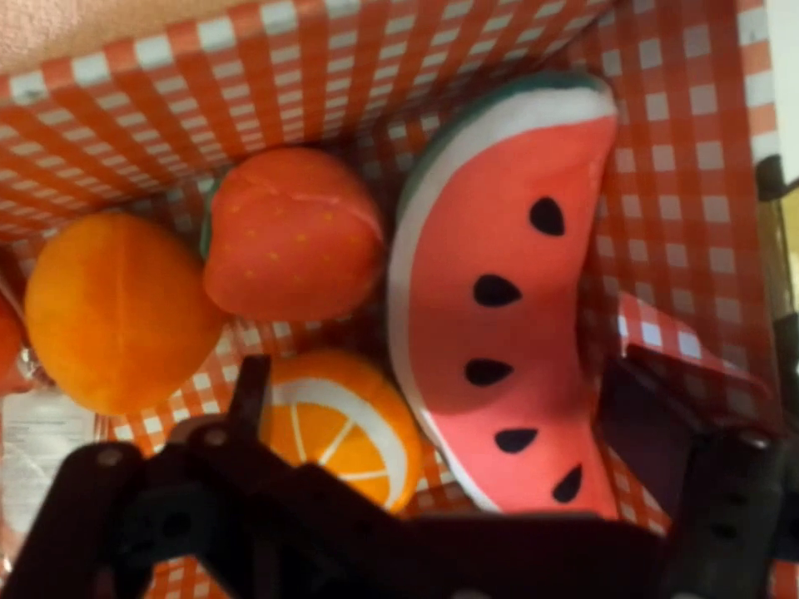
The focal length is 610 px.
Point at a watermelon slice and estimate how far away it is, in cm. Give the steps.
Position in the image: (500, 194)
Edges: (388, 294), (576, 294)
Span in the image = 576 - 388 = 188 px
Physical span: about 4.6 cm
Distance = focal length * physical span / span in the image = 610 * 4.6 / 188 = 14.9 cm
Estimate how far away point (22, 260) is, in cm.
19.8
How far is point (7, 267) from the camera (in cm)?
19.8
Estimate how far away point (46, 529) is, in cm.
9.1
